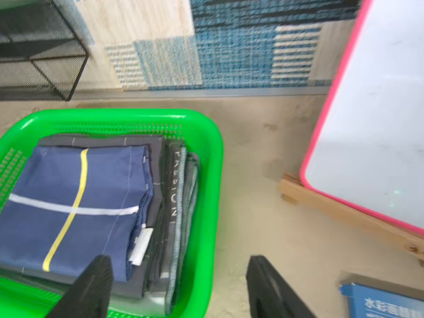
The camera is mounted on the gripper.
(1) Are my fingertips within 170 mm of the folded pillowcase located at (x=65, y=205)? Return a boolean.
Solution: false
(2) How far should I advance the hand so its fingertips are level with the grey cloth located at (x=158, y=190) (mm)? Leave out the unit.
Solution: 191
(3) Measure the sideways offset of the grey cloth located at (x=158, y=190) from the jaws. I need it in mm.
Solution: 29 to the left
